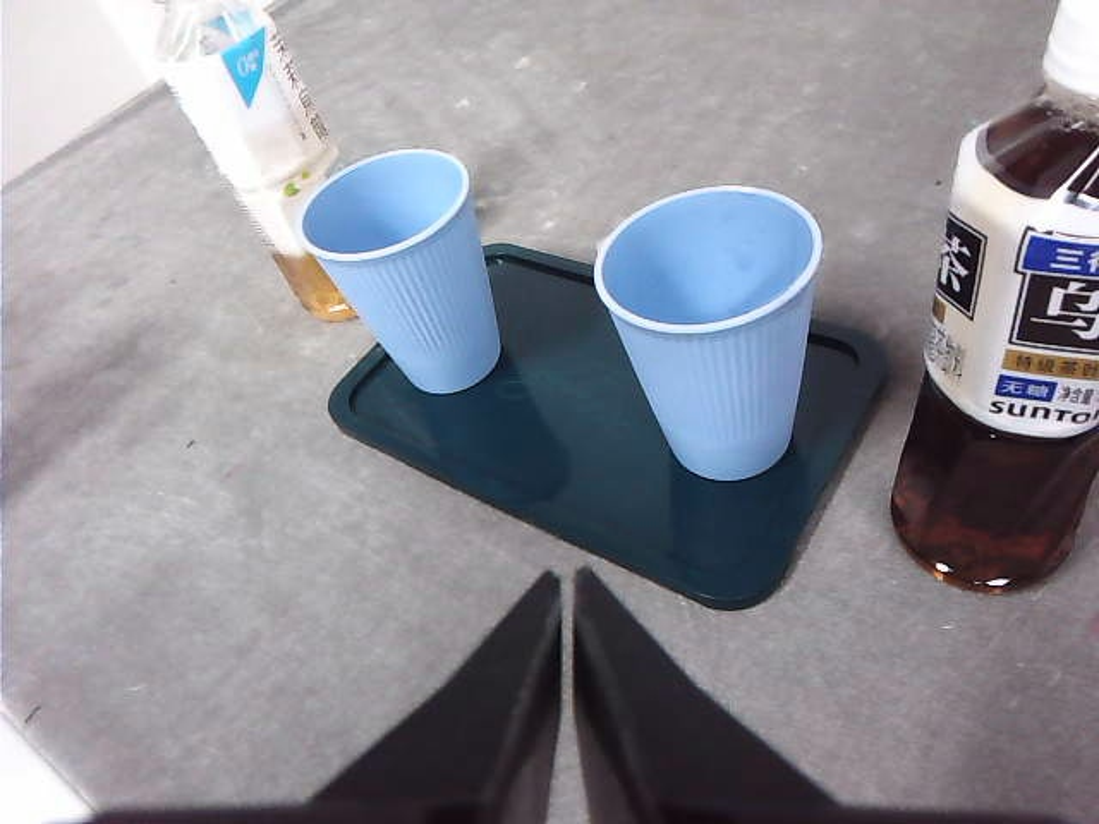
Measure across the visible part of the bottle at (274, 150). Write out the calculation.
Actual size ~ 5.9 cm
Opposite edges: (227, 177), (323, 123)
Apparent size = sqrt((323 - 227)**2 + (177 - 123)**2) = 110 px
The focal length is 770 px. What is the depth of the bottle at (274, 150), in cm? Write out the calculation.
Depth = focal length * actual size / apparent size = 770 * 5.9 / 110 = 41.3 cm
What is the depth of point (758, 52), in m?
0.59
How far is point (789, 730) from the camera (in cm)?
28.2
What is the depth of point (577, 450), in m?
0.38
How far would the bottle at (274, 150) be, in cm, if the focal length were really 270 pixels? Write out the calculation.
Depth = focal length * actual size / apparent size = 270 * 5.9 / 110 = 14.5 cm
